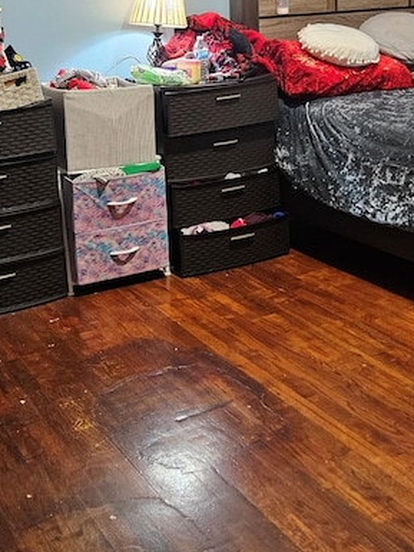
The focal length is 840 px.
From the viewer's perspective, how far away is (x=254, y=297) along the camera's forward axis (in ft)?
10.7

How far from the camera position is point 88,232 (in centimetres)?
326

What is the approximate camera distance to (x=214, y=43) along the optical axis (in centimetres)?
359

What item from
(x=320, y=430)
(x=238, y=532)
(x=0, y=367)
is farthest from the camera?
(x=0, y=367)

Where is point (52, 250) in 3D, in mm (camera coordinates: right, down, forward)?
(-591, -102, 3215)

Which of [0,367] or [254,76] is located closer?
[0,367]

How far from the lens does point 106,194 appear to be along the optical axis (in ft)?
10.7

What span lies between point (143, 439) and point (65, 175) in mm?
1294

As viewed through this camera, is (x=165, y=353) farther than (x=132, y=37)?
No

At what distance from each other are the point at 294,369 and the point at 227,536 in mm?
826

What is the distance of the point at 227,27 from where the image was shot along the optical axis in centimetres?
363

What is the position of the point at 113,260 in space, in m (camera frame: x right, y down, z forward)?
(-0.37, -0.07, 3.34)

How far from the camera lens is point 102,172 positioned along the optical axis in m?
3.23

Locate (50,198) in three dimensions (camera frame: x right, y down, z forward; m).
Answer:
(-0.59, -0.30, 3.16)

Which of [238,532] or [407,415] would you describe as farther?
[407,415]

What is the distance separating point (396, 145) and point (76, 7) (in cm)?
153

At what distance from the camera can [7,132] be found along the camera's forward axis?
2985mm

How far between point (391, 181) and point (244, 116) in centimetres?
74

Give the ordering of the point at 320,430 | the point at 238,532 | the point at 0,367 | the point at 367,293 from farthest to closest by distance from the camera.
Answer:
the point at 367,293 → the point at 0,367 → the point at 320,430 → the point at 238,532

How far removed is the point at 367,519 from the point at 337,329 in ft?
3.46

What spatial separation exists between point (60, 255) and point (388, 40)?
1884 mm

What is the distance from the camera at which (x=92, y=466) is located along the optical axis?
2.21m

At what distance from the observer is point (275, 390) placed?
2.55 metres
